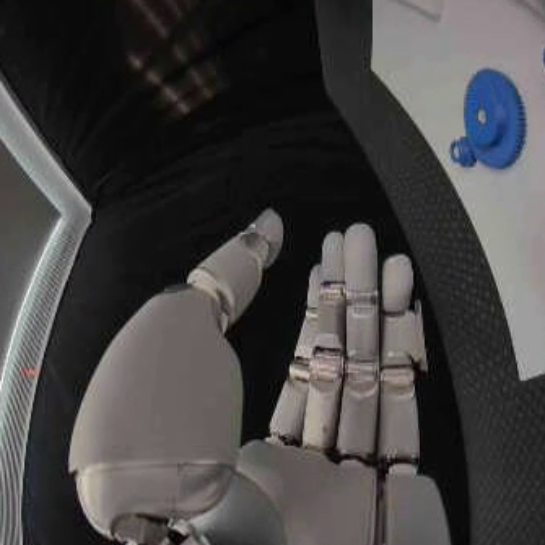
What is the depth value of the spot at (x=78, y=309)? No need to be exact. about 36 inches
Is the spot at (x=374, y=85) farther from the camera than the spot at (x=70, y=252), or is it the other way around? the spot at (x=70, y=252)
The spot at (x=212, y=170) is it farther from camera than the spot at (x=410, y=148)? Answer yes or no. yes
